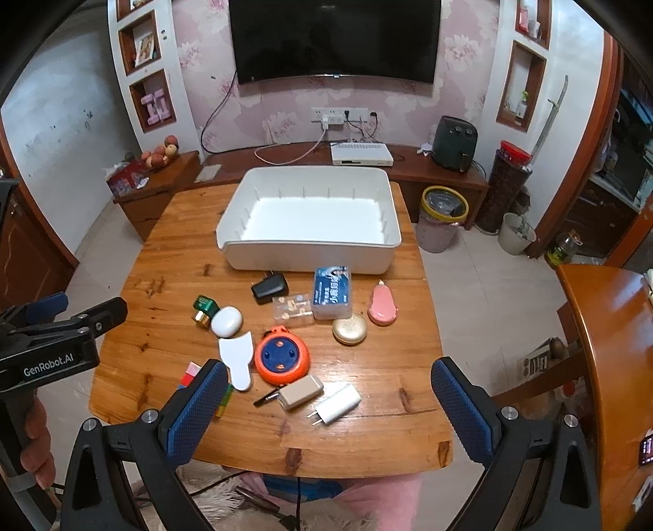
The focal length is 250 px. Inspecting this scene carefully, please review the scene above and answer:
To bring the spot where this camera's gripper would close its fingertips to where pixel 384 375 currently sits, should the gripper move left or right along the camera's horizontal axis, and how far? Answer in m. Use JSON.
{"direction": "right", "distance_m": 0.075}

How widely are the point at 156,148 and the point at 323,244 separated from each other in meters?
1.41

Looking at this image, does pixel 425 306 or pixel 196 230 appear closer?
pixel 425 306

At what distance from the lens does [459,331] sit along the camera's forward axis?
107.0cm

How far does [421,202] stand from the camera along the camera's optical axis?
1.16 m

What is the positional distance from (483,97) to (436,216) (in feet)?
3.01

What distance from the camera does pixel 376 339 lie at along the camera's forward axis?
376 millimetres

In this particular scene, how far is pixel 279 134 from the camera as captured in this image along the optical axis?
1312 mm

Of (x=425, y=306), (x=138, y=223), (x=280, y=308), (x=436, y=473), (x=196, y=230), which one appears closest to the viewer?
(x=280, y=308)

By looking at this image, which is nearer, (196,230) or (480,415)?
(480,415)

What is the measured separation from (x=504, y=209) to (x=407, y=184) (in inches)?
26.53

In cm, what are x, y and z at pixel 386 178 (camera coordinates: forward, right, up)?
(47.7, 11.5, 22.8)

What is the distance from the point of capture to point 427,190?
1.17 metres

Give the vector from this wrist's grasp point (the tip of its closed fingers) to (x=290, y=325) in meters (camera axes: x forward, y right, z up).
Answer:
(0.250, -0.063, -0.019)

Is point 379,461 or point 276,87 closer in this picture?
point 379,461

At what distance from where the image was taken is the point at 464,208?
112.0 centimetres

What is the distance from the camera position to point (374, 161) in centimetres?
115.4

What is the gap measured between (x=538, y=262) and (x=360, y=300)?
1.67 metres

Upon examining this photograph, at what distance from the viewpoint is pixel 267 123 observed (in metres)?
1.24

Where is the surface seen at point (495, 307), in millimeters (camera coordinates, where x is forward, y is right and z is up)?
(1128, 865, -97)

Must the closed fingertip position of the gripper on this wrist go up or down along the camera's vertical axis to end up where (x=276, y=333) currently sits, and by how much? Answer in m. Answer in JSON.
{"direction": "down", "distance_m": 0.025}

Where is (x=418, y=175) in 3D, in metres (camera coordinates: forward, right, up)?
(1.145, 0.449, 0.579)

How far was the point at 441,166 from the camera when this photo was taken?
121.5 centimetres

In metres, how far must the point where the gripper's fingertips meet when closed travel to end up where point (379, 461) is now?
0.25

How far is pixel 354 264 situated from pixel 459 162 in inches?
46.26

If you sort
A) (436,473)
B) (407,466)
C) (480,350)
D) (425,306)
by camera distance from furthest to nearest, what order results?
1. (480,350)
2. (436,473)
3. (425,306)
4. (407,466)

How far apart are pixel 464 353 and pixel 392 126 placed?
4.302 ft
